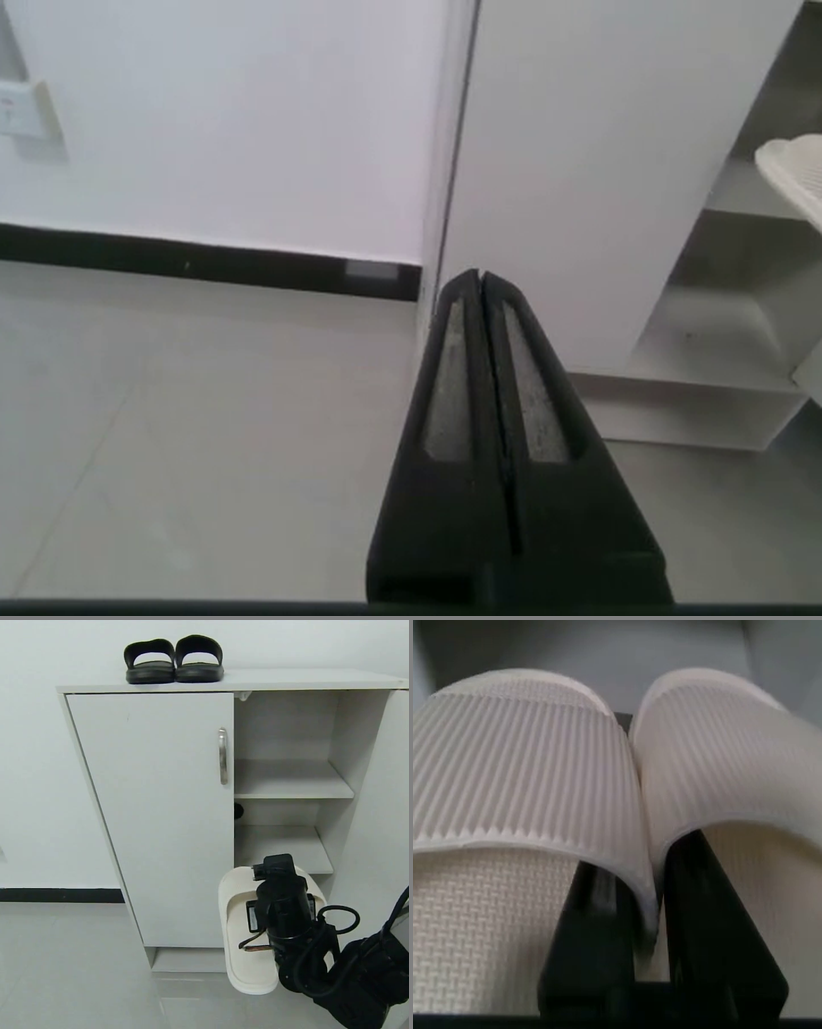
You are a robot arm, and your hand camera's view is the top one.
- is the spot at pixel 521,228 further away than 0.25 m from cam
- yes
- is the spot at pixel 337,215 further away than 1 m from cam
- no
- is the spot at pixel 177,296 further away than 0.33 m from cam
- yes
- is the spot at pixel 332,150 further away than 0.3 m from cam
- yes
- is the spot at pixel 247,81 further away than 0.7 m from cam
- no
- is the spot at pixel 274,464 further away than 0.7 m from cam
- no
